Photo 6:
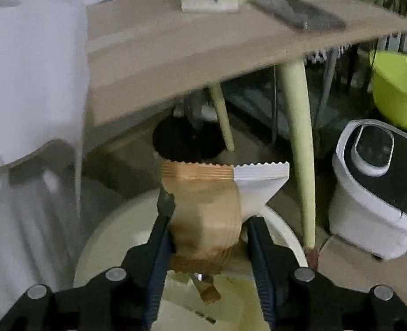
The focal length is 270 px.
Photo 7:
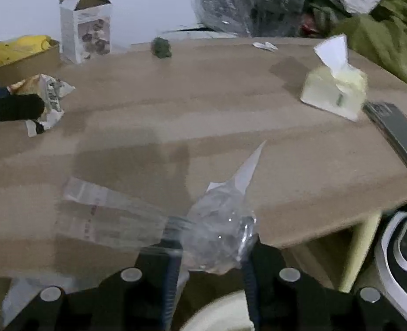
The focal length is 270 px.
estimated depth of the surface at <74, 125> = 33.4 cm
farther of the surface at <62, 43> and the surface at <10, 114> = The surface at <62, 43>
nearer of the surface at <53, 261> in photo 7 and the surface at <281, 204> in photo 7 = The surface at <53, 261> in photo 7
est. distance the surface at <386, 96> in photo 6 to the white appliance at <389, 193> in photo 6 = 41.3 cm
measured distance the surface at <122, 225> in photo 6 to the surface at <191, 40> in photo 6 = 22.3 cm
